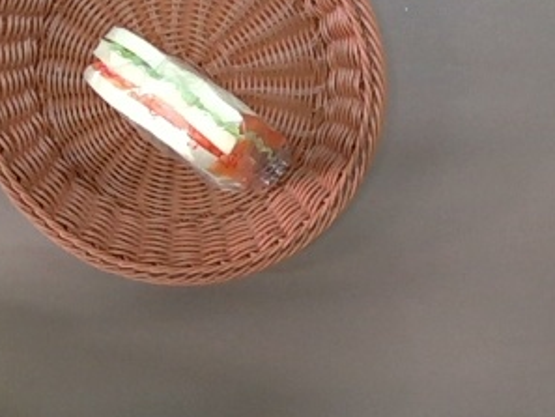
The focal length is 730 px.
Report the depth value at point (413, 315).
61.9 cm
What is the depth value of point (367, 395)?
64.2 cm
How far does the camera sit from point (159, 331)?
62.4 cm
Please tell me the depth of point (75, 273) as seen from the camera.
60.9 cm
Any idea how far point (159, 331) is from point (413, 315)?
21.8 cm
What's the range from the camera to point (410, 266)?
60.6 cm
Depth reading at point (90, 129)?
55.8 cm
